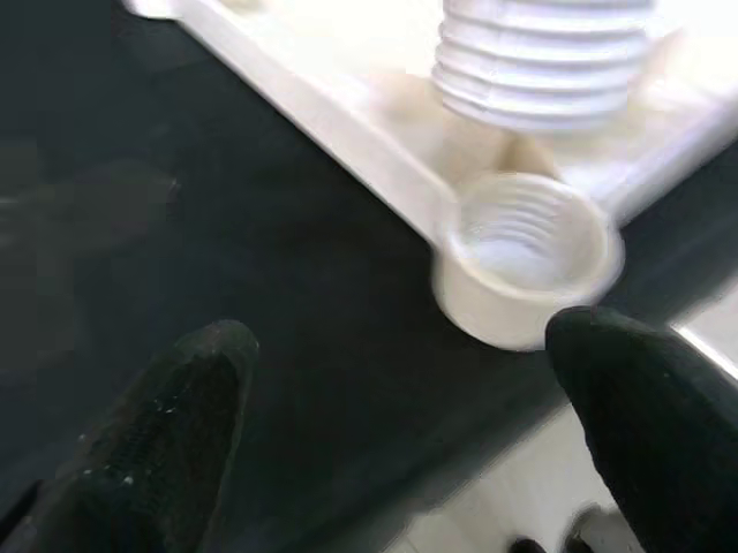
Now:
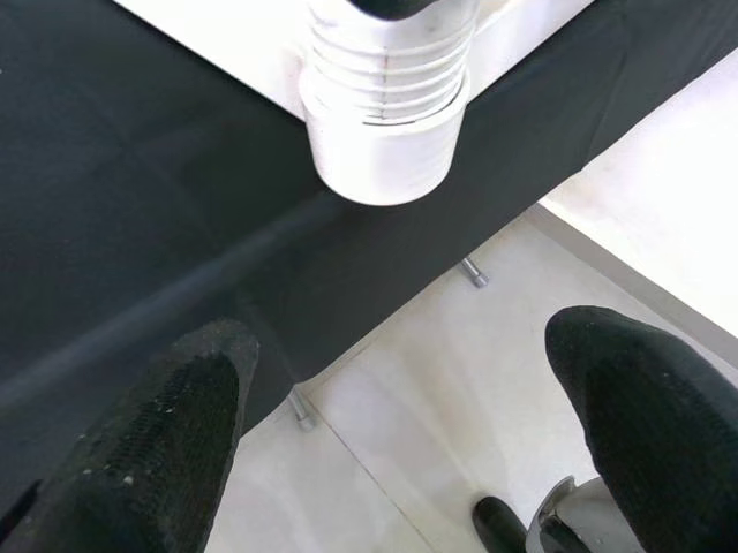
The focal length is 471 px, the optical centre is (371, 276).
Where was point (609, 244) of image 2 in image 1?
hidden
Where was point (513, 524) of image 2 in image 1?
out of view
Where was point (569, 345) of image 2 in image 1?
on the gripper
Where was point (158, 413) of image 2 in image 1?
on the gripper
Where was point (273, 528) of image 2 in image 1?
out of view
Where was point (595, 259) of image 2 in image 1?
hidden
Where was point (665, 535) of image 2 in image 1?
on the gripper
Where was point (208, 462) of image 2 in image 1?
on the gripper
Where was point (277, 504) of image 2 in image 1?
out of view
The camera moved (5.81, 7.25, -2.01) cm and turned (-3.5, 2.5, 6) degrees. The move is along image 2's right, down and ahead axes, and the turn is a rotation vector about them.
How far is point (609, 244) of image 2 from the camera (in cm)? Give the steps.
Match in image 1: hidden, so can't triangulate
Depth by eye: about 95.9 cm
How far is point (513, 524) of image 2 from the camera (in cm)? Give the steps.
Match in image 1: out of view, so can't triangulate
Depth by eye: about 76.1 cm
